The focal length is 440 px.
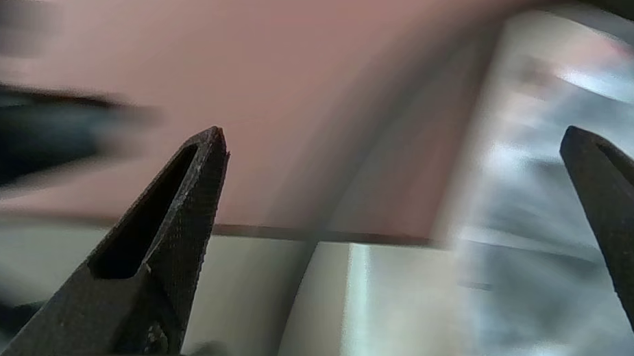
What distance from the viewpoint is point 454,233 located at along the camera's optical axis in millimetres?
799

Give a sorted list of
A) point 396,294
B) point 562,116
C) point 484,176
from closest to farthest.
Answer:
point 562,116 < point 484,176 < point 396,294

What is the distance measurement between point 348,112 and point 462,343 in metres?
0.432

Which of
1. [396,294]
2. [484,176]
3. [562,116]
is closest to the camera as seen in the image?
[562,116]

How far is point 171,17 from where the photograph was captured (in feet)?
1.998

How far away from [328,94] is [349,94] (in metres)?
0.033

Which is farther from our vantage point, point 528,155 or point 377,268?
point 377,268

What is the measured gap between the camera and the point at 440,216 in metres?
0.849

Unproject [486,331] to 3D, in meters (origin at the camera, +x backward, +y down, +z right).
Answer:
(-0.682, 0.240, 0.266)

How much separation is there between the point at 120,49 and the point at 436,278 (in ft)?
2.144

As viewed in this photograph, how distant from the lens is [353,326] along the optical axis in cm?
122.7

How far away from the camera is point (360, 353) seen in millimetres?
1169

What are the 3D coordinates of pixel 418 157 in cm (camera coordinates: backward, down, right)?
(-78.9, -3.7, 18.4)

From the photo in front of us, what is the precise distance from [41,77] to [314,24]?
372 mm

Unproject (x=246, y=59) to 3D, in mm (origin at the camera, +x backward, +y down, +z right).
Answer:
(-651, -173, -101)

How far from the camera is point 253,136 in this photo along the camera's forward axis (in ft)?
2.323

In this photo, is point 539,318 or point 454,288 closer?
point 539,318

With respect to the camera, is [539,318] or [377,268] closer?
[539,318]

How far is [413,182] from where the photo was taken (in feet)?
2.665

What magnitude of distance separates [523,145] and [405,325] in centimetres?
49.1

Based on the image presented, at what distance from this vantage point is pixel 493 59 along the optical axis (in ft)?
2.299

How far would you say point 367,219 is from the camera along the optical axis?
828 millimetres

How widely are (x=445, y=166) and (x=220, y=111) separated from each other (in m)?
0.406
